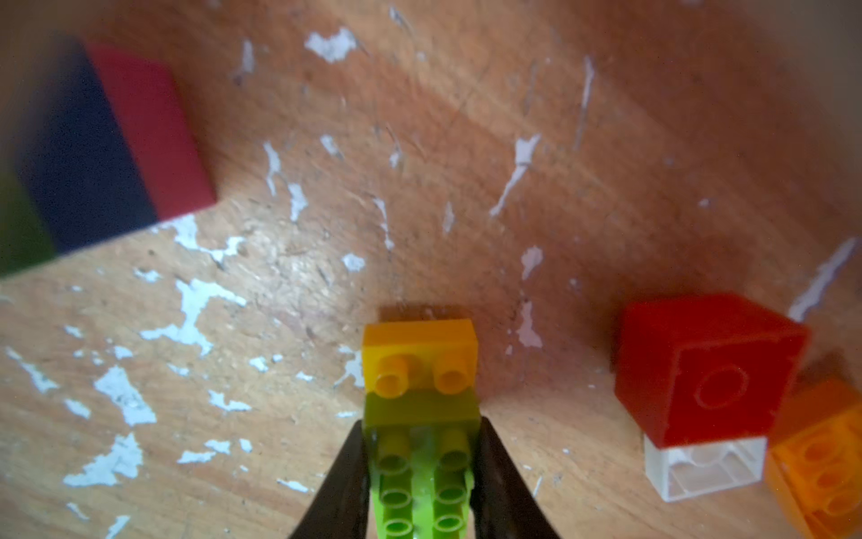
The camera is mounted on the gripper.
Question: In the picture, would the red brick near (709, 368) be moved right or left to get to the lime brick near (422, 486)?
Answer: Left

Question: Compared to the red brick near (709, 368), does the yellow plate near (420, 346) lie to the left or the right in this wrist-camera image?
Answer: Left

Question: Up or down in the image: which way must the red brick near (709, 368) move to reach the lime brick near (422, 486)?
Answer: Down

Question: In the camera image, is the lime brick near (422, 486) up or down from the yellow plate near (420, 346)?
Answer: Down

